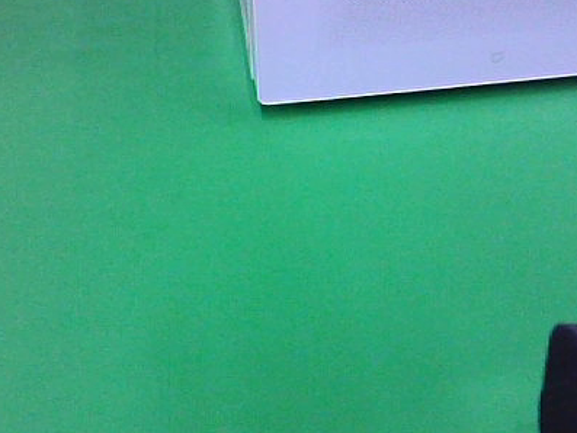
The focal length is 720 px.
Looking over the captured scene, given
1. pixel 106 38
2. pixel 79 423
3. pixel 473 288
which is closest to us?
pixel 79 423

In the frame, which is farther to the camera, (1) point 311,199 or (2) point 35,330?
(1) point 311,199

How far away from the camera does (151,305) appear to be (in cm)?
43.3

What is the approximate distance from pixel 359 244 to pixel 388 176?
62mm

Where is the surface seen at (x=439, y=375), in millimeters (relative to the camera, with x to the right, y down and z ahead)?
(83, 87, 402)

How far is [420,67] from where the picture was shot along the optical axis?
51.4cm

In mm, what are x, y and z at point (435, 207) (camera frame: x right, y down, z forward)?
(96, -6, 474)

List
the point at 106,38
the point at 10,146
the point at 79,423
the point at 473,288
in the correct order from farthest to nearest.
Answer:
the point at 106,38 > the point at 10,146 > the point at 473,288 > the point at 79,423

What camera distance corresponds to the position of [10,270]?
451 mm

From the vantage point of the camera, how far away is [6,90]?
55.6 centimetres

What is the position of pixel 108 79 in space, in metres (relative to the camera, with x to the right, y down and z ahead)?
(-0.143, -0.109, 0.562)

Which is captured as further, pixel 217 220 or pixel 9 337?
pixel 217 220

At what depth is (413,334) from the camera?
1.369ft

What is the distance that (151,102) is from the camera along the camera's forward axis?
54.4 cm

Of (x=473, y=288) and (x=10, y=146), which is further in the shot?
(x=10, y=146)

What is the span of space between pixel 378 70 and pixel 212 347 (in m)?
0.23

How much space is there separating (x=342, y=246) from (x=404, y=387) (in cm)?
9.9

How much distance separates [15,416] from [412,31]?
0.34m

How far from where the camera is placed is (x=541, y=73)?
0.53 m

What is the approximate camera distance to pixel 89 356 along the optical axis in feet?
1.36

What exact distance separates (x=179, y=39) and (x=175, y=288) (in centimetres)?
24.4

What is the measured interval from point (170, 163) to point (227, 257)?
9.3 cm

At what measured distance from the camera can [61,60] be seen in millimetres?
578
